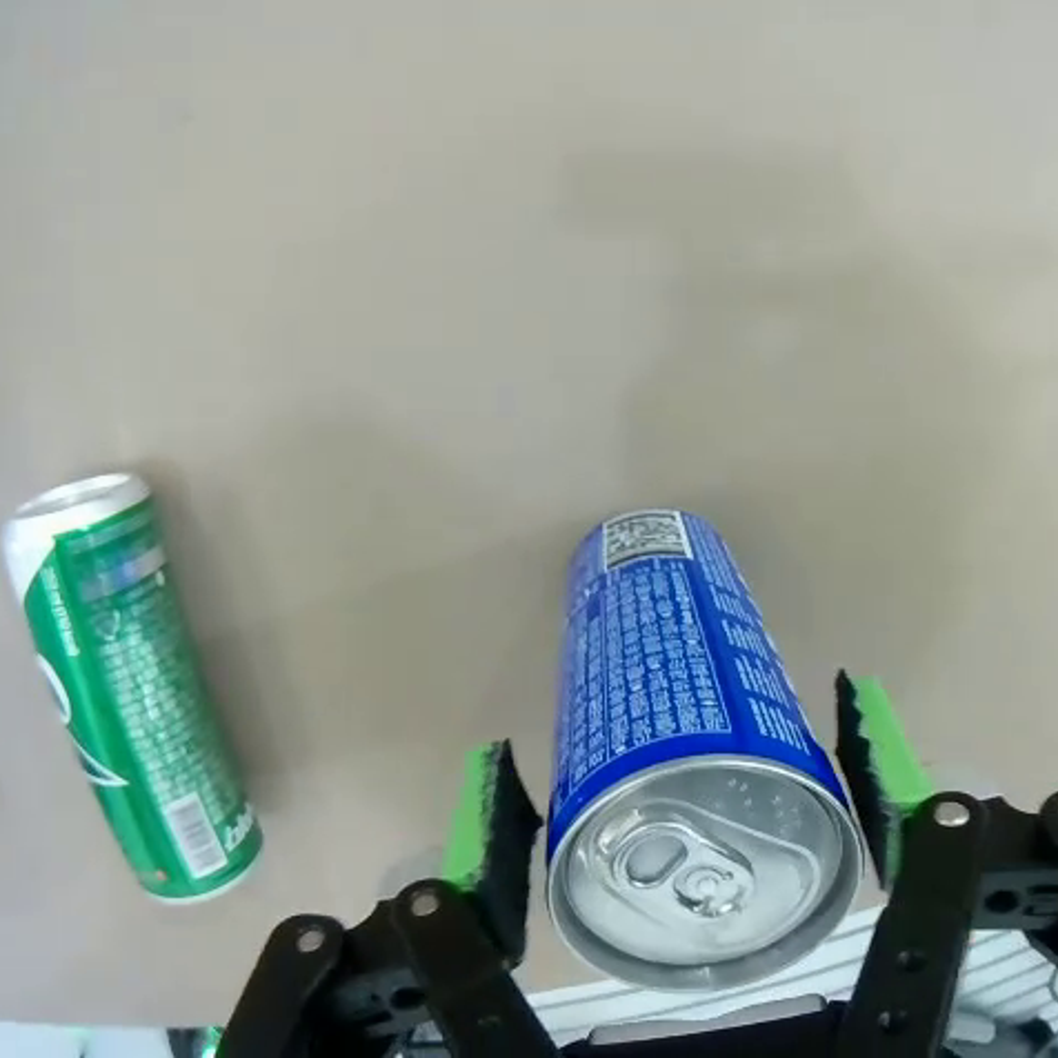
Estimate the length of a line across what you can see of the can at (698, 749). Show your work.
Physical span ≈ 4.3 cm
Edges: (556, 749), (819, 749)
Span in the image = 819 − 556 = 263 px
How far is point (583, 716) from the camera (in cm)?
13.3
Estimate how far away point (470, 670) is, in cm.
24.8
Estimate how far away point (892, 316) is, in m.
0.217
